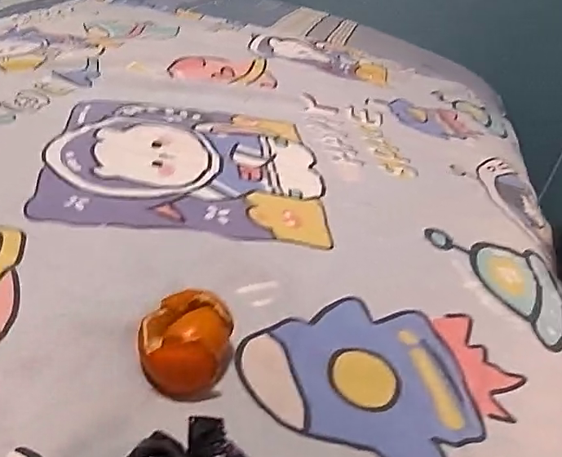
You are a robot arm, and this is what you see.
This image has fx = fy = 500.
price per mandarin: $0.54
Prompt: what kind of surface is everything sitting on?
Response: it's a pale fabric cover with a cartoon space print on it.

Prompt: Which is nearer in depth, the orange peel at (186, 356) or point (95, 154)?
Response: the orange peel at (186, 356)

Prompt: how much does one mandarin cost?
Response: one mandarin costs $0.54.

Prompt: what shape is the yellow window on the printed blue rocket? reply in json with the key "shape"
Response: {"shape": "round"}

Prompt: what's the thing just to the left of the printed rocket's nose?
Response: it looks like an orange peel that's been opened at the top.

